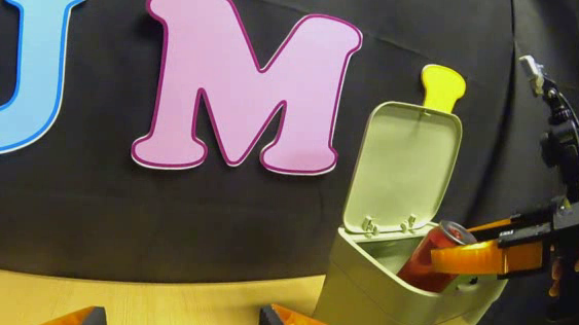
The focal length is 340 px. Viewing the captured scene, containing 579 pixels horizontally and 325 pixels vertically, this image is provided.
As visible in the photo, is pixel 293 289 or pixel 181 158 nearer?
pixel 181 158

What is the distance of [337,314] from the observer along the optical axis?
0.395 metres

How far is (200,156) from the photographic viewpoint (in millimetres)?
485

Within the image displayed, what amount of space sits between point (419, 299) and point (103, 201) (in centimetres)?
45.9

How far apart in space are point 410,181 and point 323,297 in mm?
225

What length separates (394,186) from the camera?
457mm

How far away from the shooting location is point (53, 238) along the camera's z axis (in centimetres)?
44.0

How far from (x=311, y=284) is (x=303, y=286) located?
2.1cm

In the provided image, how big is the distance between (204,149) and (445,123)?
373 millimetres

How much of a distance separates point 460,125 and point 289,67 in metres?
0.288

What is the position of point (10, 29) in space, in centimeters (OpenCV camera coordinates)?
(-34.7, -21.2, 28.4)

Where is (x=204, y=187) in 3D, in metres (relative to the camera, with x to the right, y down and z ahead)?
(-0.136, 0.046, 0.514)

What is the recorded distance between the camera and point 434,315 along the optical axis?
0.855 ft

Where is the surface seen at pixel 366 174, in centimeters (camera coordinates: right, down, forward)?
(10.4, 1.7, 42.9)

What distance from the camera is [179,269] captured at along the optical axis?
57.5 cm

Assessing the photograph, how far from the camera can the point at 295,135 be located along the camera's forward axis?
54.5 centimetres

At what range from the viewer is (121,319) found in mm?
457

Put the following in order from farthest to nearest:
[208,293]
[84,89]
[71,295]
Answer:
1. [208,293]
2. [71,295]
3. [84,89]

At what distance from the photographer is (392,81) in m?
0.602

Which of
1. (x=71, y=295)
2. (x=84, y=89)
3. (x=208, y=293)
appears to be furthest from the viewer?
(x=208, y=293)

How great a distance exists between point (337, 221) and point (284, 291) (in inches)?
8.10

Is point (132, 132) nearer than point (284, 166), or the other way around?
point (132, 132)

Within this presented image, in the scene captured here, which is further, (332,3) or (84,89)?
(332,3)
